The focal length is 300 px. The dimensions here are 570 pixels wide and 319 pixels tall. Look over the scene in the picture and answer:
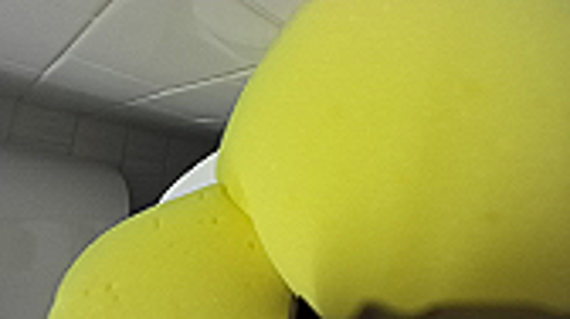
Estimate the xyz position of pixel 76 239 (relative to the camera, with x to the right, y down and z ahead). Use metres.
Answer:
(-0.243, 0.094, 0.357)

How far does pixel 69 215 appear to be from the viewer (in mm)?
361

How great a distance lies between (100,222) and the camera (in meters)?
0.380

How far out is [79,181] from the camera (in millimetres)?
389

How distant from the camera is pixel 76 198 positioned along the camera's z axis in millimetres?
375

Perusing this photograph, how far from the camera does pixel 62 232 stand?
1.151 feet

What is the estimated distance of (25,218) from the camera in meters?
0.331

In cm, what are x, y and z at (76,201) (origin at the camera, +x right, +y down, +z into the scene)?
(-25.4, 5.0, 37.3)

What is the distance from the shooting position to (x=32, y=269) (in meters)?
0.327

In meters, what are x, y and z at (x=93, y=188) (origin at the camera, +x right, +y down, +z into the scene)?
(-0.246, 0.035, 0.395)

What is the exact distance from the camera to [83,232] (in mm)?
364

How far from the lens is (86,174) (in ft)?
1.315
